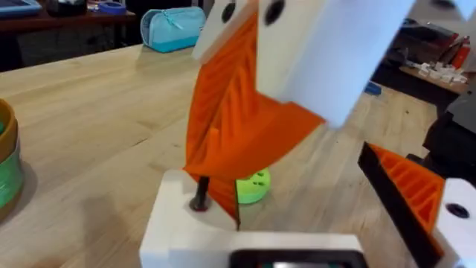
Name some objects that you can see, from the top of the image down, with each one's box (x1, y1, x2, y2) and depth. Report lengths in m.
- light blue pencil case: [141, 7, 206, 53]; 0.752 m
- lime green round object: [237, 168, 271, 204]; 0.362 m

